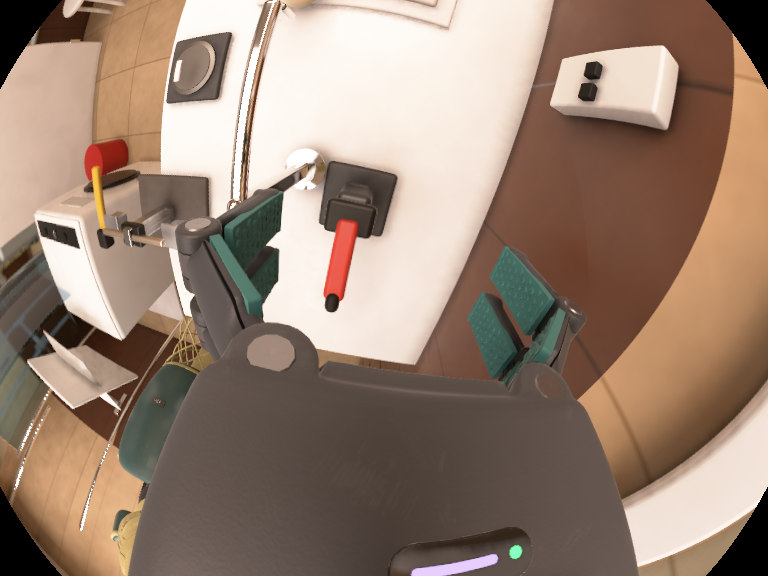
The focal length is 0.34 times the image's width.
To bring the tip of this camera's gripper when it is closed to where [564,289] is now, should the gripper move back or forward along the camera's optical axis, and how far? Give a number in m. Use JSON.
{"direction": "forward", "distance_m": 0.109}

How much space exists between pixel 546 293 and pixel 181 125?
23.93 inches

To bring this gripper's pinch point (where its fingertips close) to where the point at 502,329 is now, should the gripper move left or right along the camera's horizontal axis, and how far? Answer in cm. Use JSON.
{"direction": "right", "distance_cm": 5.4}

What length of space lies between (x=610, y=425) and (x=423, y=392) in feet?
0.74

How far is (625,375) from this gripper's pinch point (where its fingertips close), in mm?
212

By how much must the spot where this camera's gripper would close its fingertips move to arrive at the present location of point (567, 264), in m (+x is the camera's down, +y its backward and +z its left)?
(-0.013, -0.109, -0.200)

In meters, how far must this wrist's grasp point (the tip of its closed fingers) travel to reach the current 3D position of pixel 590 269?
0.22

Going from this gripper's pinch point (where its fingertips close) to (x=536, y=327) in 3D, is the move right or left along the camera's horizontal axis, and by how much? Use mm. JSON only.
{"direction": "right", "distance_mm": 61}

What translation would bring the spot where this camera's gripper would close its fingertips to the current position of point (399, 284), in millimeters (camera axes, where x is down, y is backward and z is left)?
(5, -416, -30)

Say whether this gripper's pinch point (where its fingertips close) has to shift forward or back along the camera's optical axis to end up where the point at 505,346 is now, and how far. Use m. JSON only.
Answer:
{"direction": "back", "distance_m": 0.020}

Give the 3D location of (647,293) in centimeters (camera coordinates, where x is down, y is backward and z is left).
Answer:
(0.4, -13.2, -21.2)

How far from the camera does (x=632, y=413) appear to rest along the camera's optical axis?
120 millimetres

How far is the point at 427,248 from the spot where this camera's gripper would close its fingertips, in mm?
382

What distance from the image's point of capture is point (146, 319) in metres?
1.87

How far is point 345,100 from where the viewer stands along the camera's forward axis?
340mm

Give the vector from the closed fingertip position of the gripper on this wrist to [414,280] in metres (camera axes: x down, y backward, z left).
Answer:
(-0.003, -0.410, -0.061)

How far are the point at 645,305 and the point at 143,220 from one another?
702 millimetres

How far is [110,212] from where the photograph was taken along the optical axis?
1.907 feet

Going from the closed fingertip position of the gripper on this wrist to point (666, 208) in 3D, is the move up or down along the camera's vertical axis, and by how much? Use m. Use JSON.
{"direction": "up", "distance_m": 0.052}

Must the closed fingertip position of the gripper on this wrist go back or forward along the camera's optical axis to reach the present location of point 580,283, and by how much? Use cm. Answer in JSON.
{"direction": "forward", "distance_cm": 8.6}
